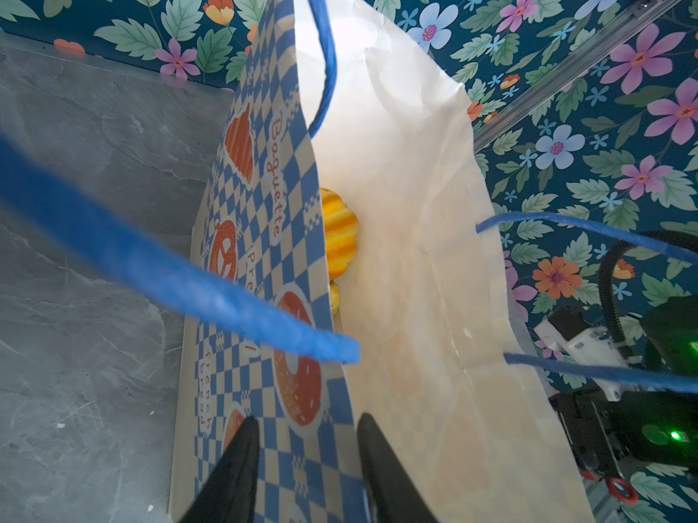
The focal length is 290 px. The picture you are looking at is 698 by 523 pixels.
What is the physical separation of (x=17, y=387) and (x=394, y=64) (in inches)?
15.22

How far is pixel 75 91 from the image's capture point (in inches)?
12.60

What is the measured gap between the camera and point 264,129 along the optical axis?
0.137 metres

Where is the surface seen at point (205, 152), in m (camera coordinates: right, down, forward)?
(-0.207, -0.146, 0.394)

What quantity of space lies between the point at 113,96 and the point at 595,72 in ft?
2.809

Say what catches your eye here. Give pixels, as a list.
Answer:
- thin blue cord handle (89, 225)

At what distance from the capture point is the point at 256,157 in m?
0.147

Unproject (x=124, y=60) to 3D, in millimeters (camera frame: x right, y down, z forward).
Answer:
(-321, -268, 376)

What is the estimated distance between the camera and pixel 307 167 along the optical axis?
101mm

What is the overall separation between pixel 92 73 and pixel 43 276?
267 mm

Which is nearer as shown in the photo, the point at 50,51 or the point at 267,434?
the point at 267,434

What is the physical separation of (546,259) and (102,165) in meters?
0.849

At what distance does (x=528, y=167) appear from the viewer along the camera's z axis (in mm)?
739

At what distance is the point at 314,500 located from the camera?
87mm

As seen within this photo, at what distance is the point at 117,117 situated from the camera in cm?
33.8

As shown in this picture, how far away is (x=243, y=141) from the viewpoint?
0.554 ft

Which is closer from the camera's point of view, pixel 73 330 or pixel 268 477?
pixel 268 477

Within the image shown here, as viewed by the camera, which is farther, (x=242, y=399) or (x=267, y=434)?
(x=242, y=399)
